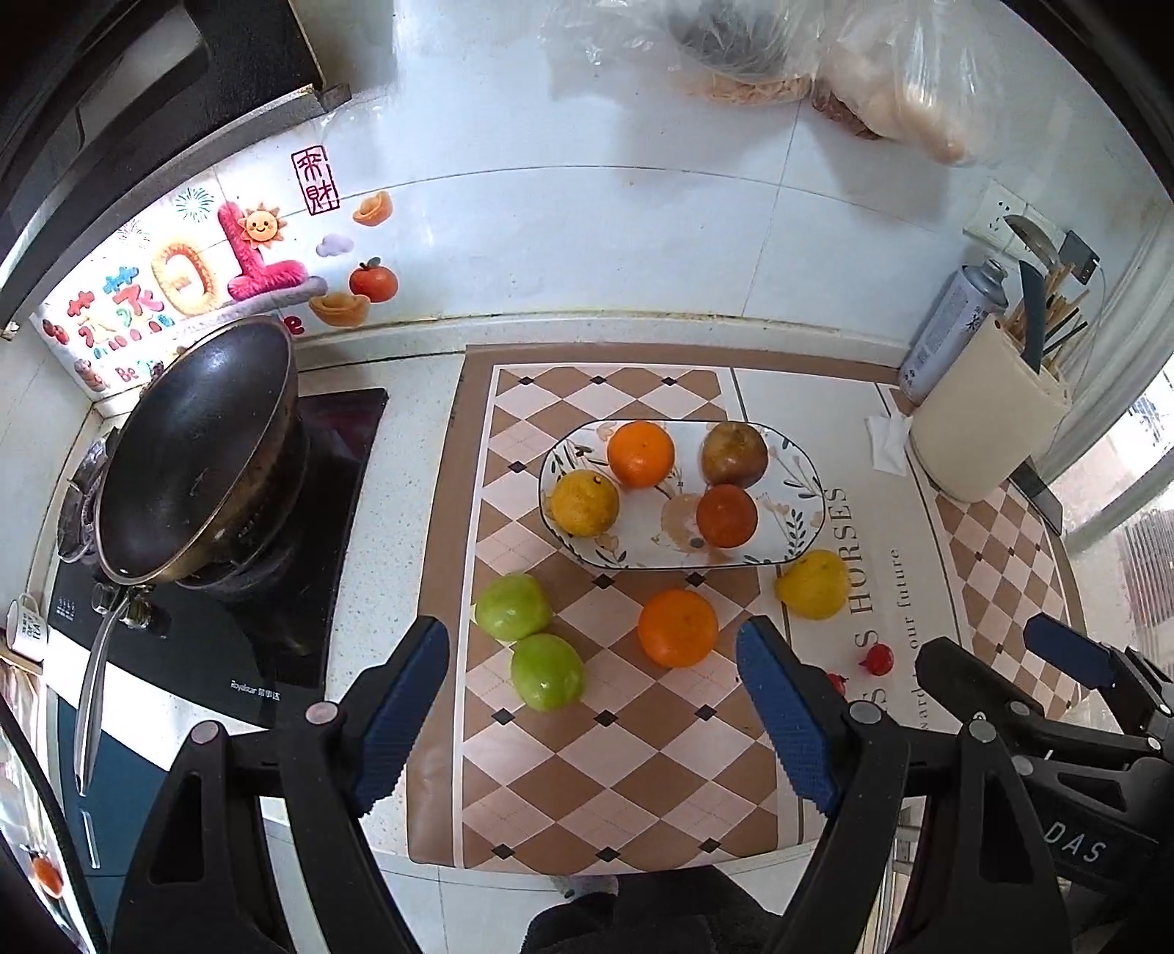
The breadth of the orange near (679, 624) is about 0.06 m.
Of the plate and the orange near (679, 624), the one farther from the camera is the plate.
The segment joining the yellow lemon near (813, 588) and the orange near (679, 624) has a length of 0.12 m.
